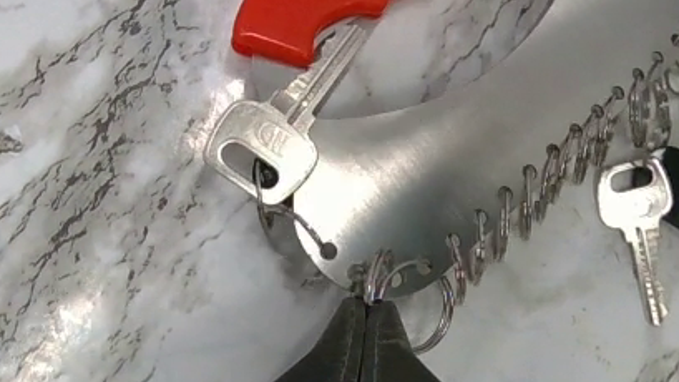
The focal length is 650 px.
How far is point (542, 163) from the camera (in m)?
0.185
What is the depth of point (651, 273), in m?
0.207
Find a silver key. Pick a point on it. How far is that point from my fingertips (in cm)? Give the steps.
Where the fingertips would meet: pixel (370, 316), depth ≈ 14.9 cm
Silver key: pixel (269, 130), depth ≈ 16.3 cm
Forward = object depth − fingertip depth = 16.3 − 14.9 = 1.4 cm
Right of the fingertips ≈ -2.6 cm
Down from the fingertips ≈ -4.5 cm
Distance = √(forward² + right² + down²) = √(1.4² + (-2.6)² + (-4.5)²) = 5.4 cm
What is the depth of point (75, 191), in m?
0.159
